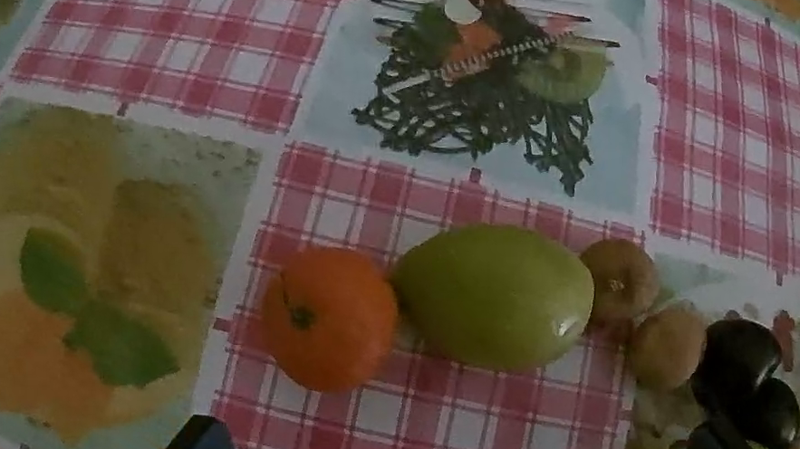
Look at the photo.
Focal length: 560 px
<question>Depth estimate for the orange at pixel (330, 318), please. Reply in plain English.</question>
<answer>Along the camera's viewing axis, the orange at pixel (330, 318) is 12.8 cm out.</answer>
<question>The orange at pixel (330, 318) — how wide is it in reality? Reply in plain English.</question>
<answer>Side to side, the width of the orange at pixel (330, 318) is about 3.6 cm.</answer>
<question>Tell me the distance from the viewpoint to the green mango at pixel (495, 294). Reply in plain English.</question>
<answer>The image puts the green mango at pixel (495, 294) at a depth of 13.5 cm.</answer>
